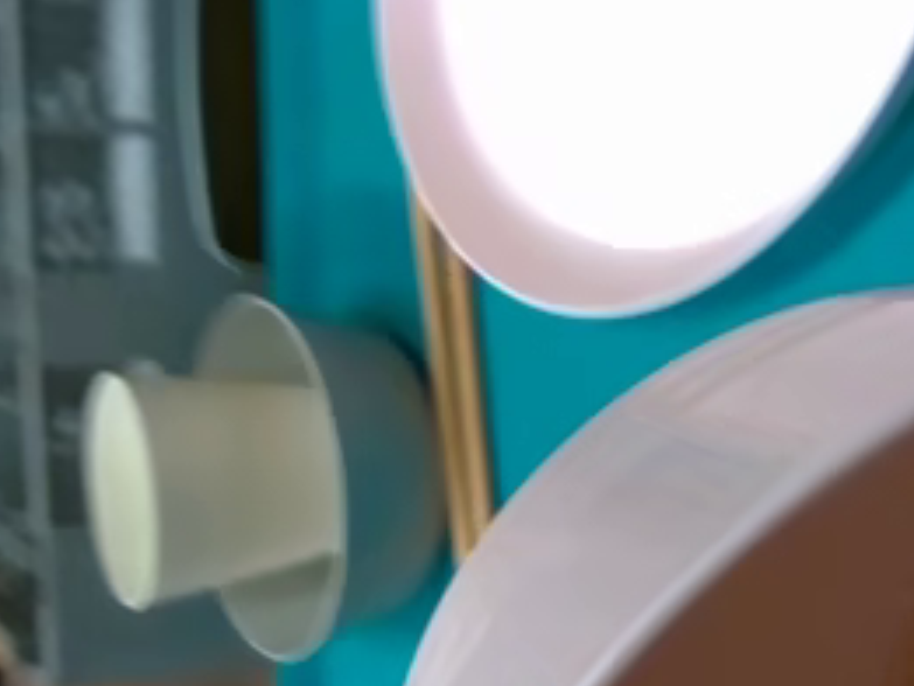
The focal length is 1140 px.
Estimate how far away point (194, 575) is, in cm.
36.2
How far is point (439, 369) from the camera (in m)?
0.350
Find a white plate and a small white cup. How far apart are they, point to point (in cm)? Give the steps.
White plate: pixel (656, 15), depth ≈ 25.8 cm
Small white cup: pixel (215, 470), depth ≈ 35.2 cm
Gap in the image plane ≈ 15.3 cm
Depth gap = 35.2 - 25.8 = 9.4 cm
Straight-line distance = √(gap in the image plane² + depth gap²) = √(15.3² + 9.4²) = 18.0 cm
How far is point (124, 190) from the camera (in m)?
0.421
